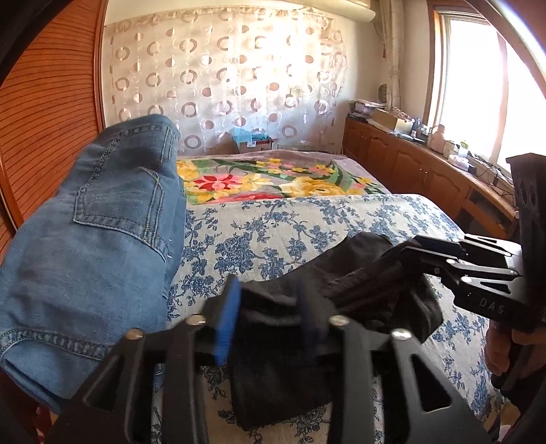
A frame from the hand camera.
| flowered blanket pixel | (x=273, y=178) |
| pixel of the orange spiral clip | orange spiral clip not visible |
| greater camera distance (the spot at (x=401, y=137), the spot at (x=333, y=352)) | the spot at (x=401, y=137) |
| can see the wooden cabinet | yes |
